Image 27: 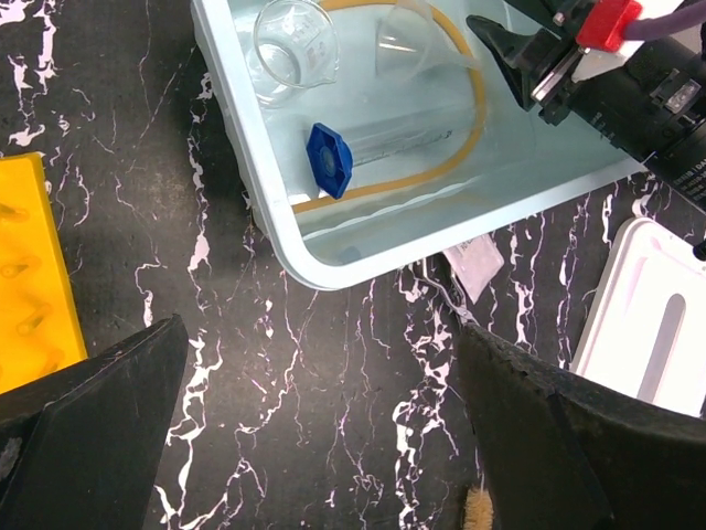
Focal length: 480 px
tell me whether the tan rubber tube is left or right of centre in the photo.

right

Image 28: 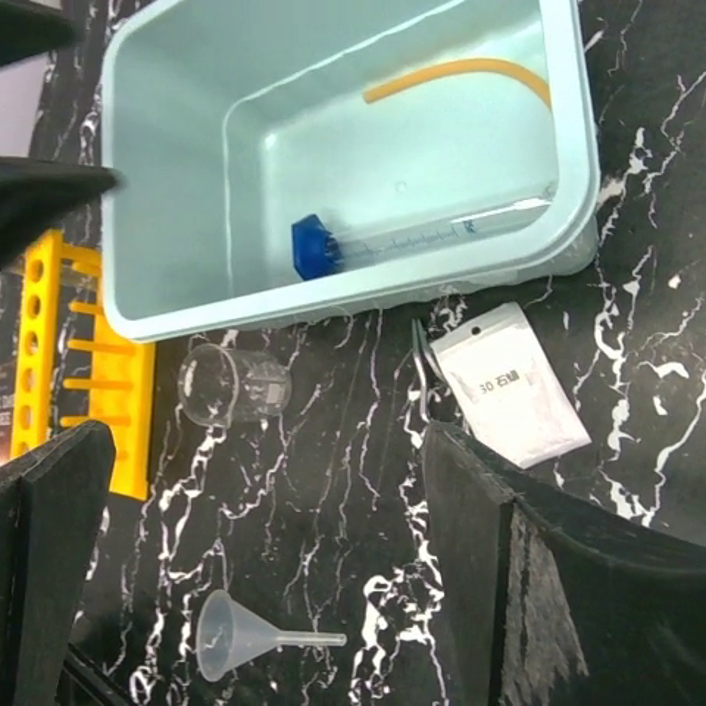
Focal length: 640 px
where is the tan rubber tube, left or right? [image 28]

right

